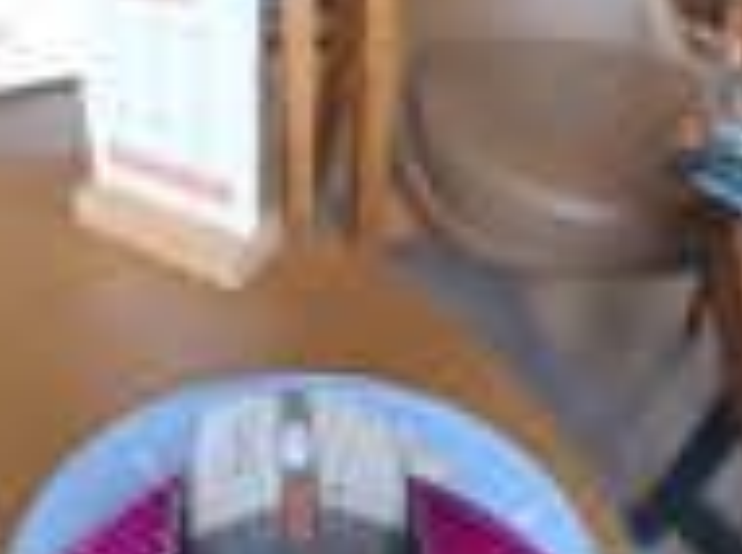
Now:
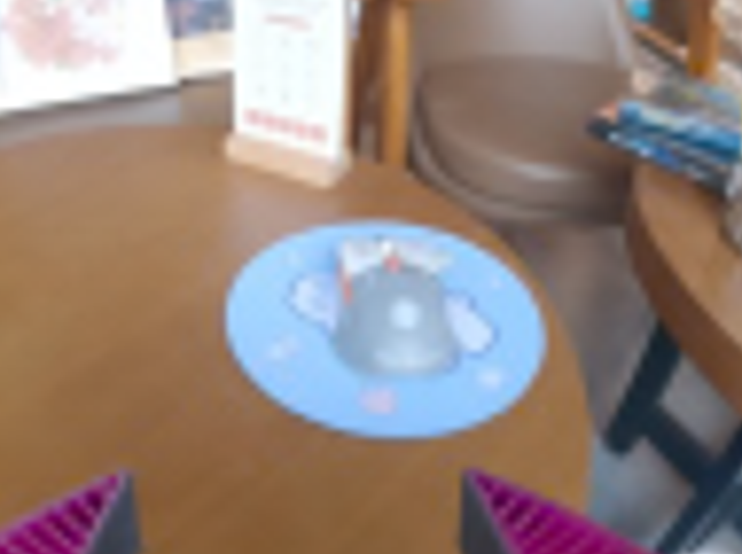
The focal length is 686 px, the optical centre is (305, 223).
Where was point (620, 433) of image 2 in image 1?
[647, 522]
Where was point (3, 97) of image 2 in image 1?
out of view
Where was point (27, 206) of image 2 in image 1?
out of view
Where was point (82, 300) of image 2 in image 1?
out of view
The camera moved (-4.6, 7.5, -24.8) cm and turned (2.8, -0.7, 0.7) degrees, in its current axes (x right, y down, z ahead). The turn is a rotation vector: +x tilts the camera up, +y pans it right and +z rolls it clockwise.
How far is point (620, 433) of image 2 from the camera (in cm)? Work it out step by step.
In image 1: (647, 522)
Lens distortion: too large to triangulate
Depth by eye ≈ 91.6 cm
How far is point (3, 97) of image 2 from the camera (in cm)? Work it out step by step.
In image 1: out of view, so can't triangulate
Depth by eye ≈ 87.6 cm
